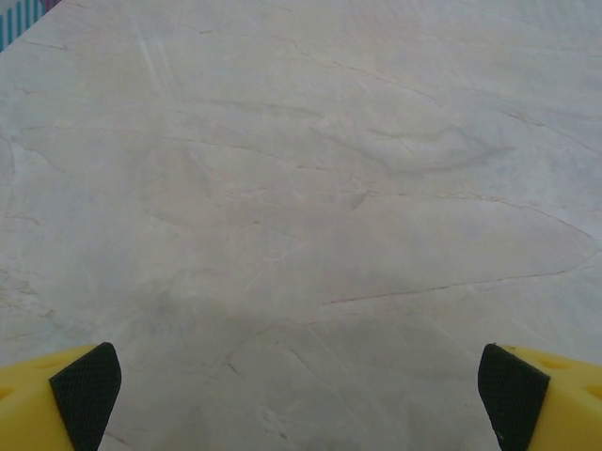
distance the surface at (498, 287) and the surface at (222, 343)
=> 10.9 cm
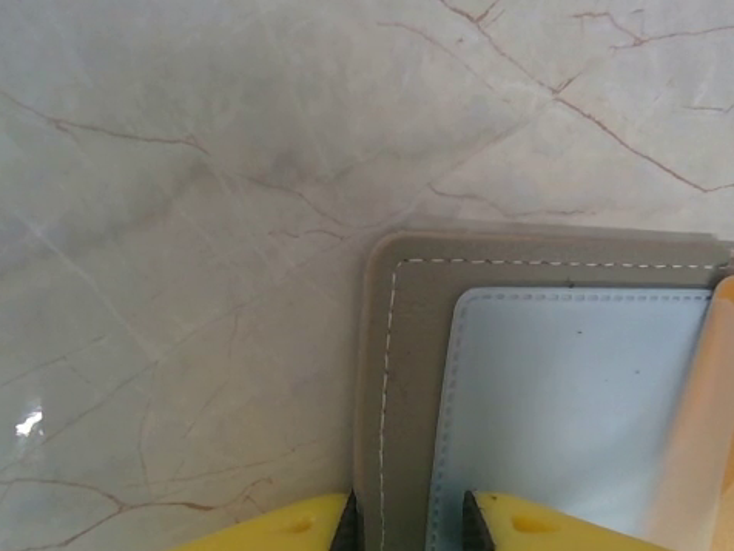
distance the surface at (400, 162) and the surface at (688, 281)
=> 5.0 cm
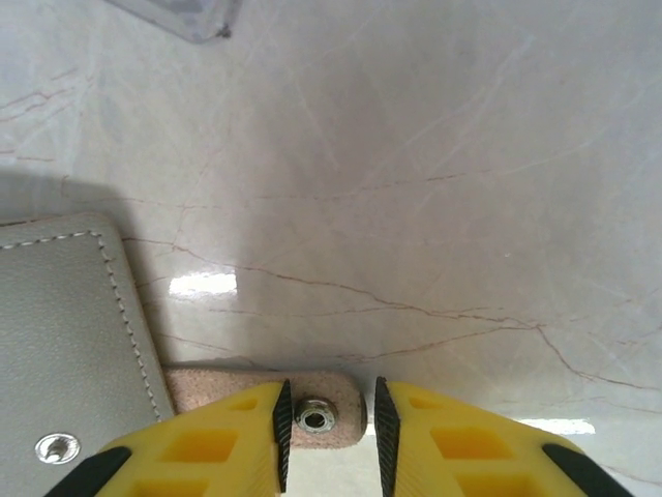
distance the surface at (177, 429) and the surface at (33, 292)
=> 4.0 cm
